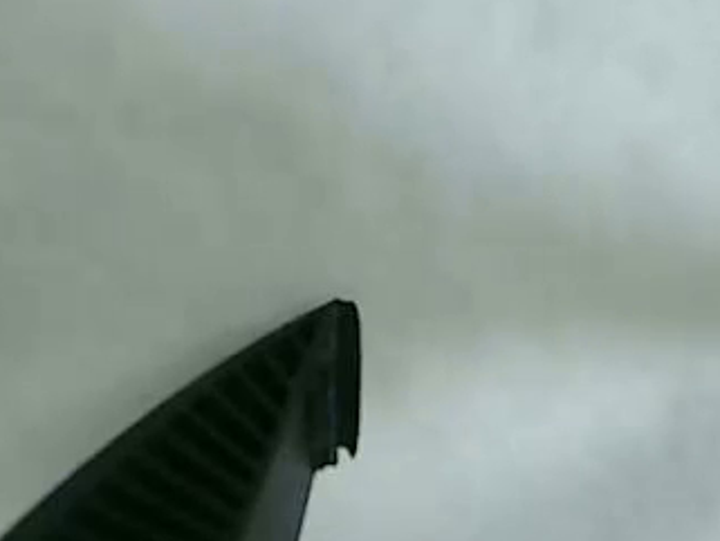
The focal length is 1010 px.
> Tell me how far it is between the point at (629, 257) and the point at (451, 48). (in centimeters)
3.5 centimeters
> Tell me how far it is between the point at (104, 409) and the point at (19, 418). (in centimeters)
1.1 centimeters
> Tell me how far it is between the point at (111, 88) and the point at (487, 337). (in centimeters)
5.6 centimeters
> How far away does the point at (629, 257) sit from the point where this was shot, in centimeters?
12.9 centimeters
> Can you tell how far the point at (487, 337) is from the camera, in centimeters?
13.2 centimeters
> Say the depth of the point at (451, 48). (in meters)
0.121 meters
